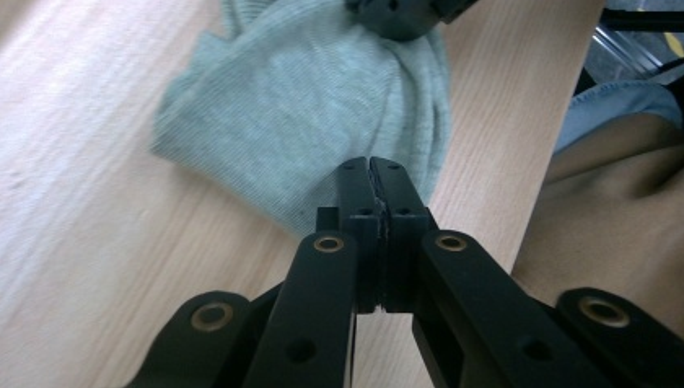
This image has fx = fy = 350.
Q1. What's the depth of the surface at (17, 369) in this frame?
[A] 178 millimetres
[B] 43 millimetres
[C] 88 millimetres
A1. [C]

Q2. How far is the surface at (280, 123) from where the picture was taken?
[A] 100 millimetres
[B] 47 millimetres
[C] 10 millimetres
[D] 22 millimetres
A2. [A]

Q3. Does the gap between the lens and the surface at (150, 97) exceed 230 millimetres?
[A] No
[B] Yes
A3. [A]

Q4. At what distance from the camera does the surface at (17, 263) appear?
[A] 89 millimetres
[B] 59 millimetres
A4. [A]

Q5. What is the direct line distance between the surface at (450, 59) and the surface at (17, 369)?
[A] 162 millimetres
[B] 76 millimetres
[C] 35 millimetres
A5. [A]

Q6. How far off is the surface at (23, 18) from the surface at (17, 263)?
[A] 295 millimetres
[B] 139 millimetres
[C] 66 millimetres
[D] 626 millimetres
A6. [C]

